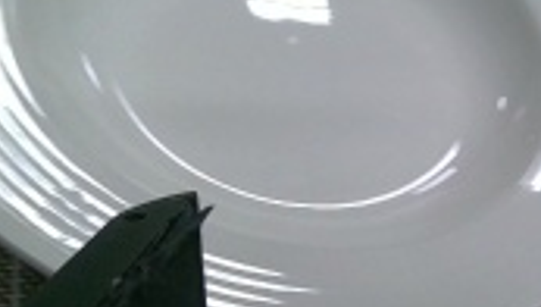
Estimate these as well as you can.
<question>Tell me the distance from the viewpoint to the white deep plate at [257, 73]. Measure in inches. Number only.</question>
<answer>8.4</answer>
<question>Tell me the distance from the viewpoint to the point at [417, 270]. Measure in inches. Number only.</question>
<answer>6.0</answer>
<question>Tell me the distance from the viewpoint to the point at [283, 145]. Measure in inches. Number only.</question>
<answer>7.8</answer>
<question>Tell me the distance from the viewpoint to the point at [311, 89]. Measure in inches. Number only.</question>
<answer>8.4</answer>
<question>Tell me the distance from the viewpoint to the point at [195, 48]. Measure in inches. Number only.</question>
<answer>8.4</answer>
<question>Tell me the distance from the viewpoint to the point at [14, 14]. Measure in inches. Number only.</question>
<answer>7.0</answer>
